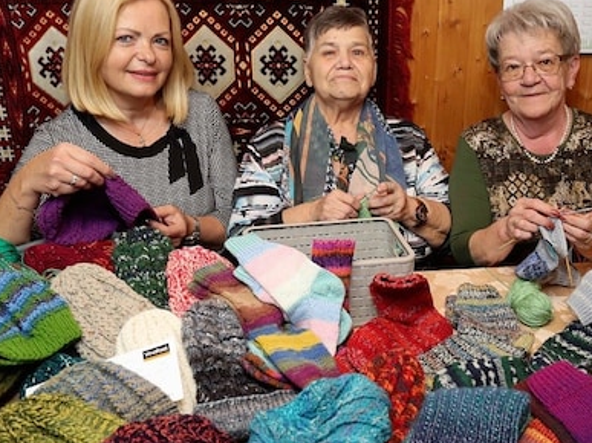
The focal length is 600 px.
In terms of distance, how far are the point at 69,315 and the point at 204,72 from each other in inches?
50.3

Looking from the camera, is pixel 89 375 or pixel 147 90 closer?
pixel 89 375

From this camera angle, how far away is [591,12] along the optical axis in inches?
82.6

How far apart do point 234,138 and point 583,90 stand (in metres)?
1.33

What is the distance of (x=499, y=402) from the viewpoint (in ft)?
2.66

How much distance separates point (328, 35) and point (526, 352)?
3.46ft

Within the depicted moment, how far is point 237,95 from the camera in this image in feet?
6.97

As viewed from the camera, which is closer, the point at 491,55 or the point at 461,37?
the point at 491,55

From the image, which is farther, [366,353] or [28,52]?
[28,52]

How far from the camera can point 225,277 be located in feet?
3.54

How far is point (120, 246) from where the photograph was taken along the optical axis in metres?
1.16

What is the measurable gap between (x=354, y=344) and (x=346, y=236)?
0.29m

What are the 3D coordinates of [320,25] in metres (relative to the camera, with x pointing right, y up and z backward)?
(0.07, 0.56, -1.71)

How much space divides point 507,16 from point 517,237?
0.71 m

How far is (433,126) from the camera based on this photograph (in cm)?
224

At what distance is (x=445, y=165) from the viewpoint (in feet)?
7.69

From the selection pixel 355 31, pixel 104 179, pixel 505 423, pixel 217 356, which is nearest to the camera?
pixel 505 423

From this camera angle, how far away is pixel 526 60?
1595 millimetres

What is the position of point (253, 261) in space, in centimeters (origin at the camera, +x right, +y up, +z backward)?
(-8, -7, -107)

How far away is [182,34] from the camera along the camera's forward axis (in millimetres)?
1998

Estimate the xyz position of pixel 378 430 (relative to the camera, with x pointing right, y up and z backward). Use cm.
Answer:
(10, -26, -74)

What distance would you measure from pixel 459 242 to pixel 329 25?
703mm

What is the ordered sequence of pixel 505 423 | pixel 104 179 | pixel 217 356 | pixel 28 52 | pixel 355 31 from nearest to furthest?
1. pixel 505 423
2. pixel 217 356
3. pixel 104 179
4. pixel 355 31
5. pixel 28 52
